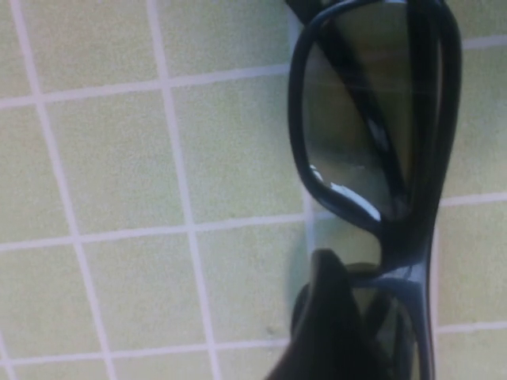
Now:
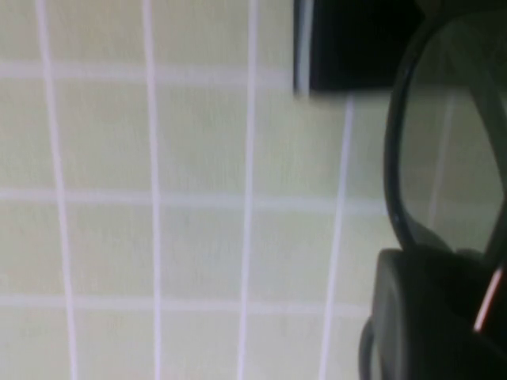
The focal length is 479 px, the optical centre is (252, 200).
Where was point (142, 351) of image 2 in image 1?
[38, 188]
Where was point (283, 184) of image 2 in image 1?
out of view
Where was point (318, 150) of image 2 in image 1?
out of view
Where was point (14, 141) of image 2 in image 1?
out of view
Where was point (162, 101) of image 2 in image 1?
out of view
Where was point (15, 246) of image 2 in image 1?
out of view
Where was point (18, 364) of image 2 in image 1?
out of view
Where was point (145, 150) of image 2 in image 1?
out of view
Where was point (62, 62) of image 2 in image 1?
out of view
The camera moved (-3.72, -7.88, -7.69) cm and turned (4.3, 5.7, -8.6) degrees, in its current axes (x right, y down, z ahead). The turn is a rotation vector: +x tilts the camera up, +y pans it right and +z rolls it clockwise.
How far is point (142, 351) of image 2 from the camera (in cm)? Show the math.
Same point in image 1: (38, 188)
Lens distortion: small
With the camera's turn undone = (38, 188) rotated by (-4.3, -5.7, 8.6) degrees = (-20, 187)
Shift in y = 187 - 351 = -164 px
Pixels from centre = 187 - 200 = -13 px
Depth = (focal length * move down - pixels from centre * move ahead) / shift = (479 * (-7.88) - (-13) * (-7.69)) / (-164) = (-3774.52 - 99.97) / (-164) = -3874.49 / (-164) = 23.6 cm
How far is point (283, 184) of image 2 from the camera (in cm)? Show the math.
Same point in image 1: out of view, so can't triangulate
Depth ~ 21.9 cm
